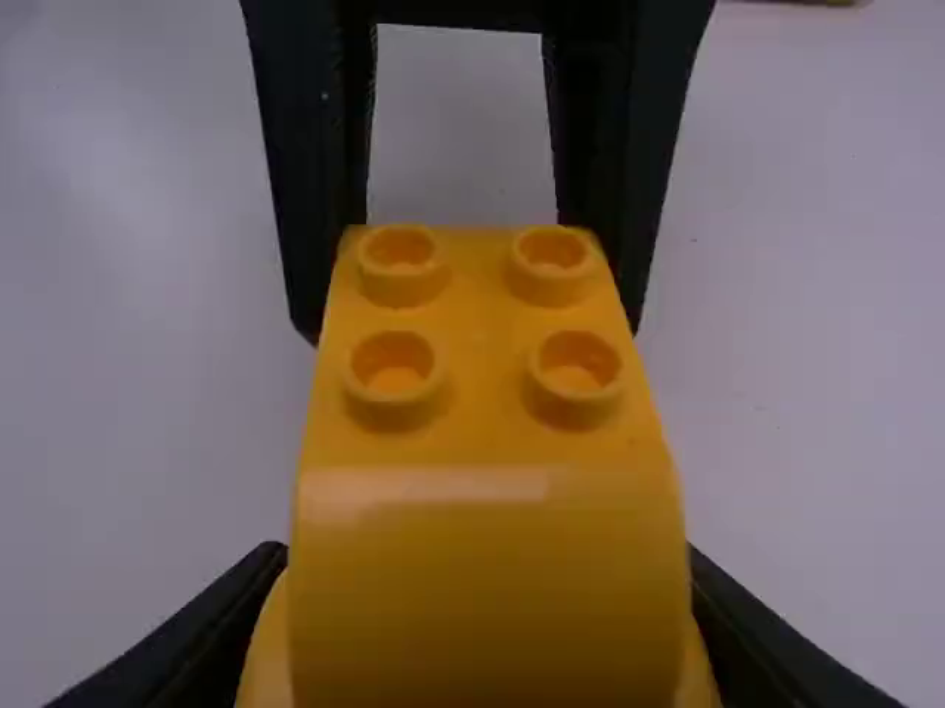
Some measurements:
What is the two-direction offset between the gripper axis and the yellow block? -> The move is 0.1 centimeters to the right and 3.0 centimeters up.
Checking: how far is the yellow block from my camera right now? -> 5.8 centimeters from the camera.
